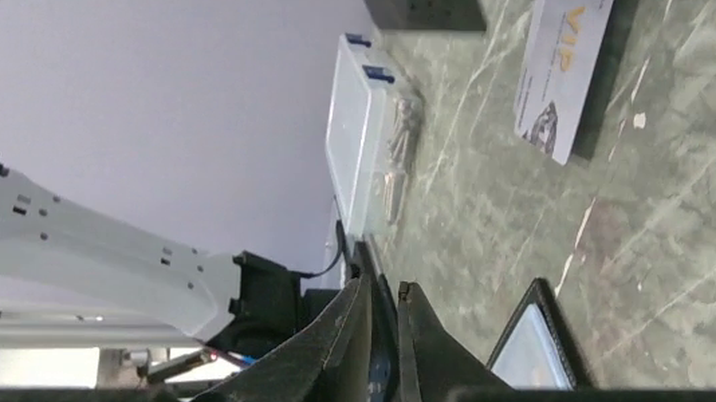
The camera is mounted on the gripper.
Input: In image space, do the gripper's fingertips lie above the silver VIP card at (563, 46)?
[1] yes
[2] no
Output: 2
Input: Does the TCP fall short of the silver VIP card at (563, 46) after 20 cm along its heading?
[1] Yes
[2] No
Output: 2
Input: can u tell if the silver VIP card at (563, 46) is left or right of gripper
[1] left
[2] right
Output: 2
